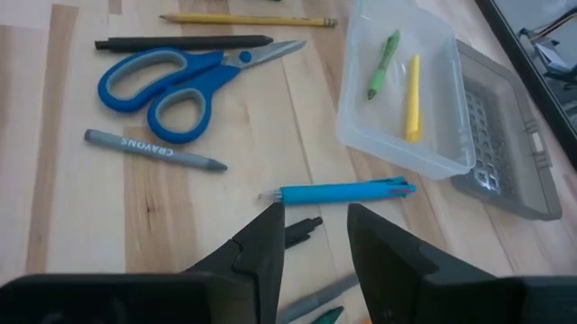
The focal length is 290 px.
nearer to end effector the grey crayon near (119, 143) vs the yellow pencil near (201, 18)	the grey crayon
closest to fingertips between the green pen near (389, 48) and the blue pen near (383, 188)	the blue pen
